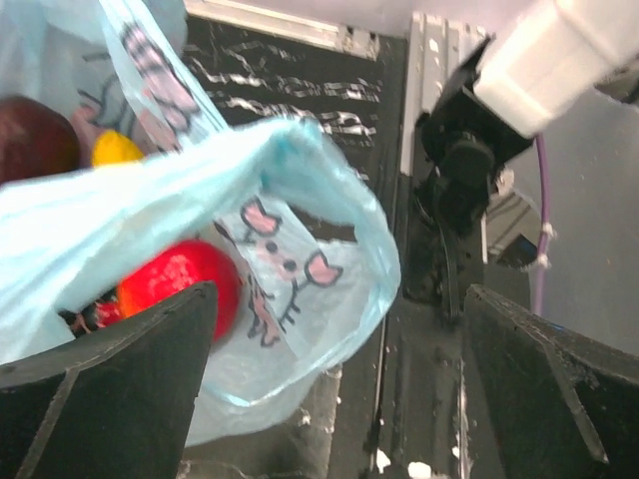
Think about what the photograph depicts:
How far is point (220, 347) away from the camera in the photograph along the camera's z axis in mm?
291

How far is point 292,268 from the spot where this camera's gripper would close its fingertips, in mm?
80

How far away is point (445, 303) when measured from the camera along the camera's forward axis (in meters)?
0.353

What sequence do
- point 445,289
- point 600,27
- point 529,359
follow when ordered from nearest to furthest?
point 529,359 < point 600,27 < point 445,289

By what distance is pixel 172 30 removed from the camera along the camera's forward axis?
0.238 m

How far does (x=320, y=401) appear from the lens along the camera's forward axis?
1.018 ft

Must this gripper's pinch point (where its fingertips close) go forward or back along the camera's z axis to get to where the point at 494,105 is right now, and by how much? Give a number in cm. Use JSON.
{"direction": "forward", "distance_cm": 11.4}

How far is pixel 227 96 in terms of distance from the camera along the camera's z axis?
0.438 m

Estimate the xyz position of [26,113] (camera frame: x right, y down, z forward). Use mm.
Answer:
(-202, -87, 309)

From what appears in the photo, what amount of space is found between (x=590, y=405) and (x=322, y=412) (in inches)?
10.14

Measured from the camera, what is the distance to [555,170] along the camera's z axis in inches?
17.90

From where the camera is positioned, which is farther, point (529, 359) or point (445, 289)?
point (445, 289)

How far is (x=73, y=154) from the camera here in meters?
0.337

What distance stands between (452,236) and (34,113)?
0.334 meters

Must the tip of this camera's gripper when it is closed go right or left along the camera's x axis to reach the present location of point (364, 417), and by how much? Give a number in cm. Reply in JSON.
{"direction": "right", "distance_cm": 2.7}

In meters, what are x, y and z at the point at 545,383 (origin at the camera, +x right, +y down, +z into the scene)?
(0.048, 0.031, 0.088)

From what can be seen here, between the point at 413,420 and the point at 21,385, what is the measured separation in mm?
295

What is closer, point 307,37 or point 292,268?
point 292,268

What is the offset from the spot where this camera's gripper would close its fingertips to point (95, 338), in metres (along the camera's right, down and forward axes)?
(-0.056, 0.003, -0.051)

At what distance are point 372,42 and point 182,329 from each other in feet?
1.675

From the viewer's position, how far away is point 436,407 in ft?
1.044

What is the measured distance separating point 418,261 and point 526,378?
0.908 feet

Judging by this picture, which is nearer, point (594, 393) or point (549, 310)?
point (594, 393)

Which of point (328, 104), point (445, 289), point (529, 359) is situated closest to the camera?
point (529, 359)

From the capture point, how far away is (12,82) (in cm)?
34.4

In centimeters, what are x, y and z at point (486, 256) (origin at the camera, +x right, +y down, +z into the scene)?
(15.4, 1.6, 38.6)

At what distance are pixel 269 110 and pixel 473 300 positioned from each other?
0.349 meters
